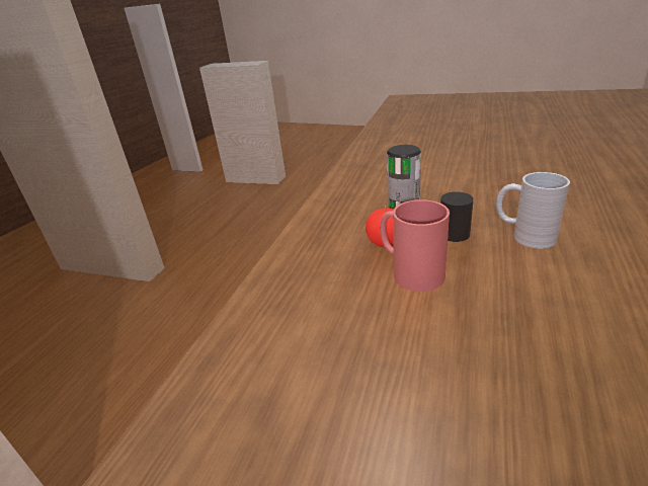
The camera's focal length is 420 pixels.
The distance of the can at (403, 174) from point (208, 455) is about 57.9 cm.
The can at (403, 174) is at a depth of 81.3 cm.
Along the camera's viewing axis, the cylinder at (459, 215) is 72.0 cm out.
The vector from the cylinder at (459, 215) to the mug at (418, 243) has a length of 16.4 cm.
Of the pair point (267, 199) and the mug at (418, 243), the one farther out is point (267, 199).
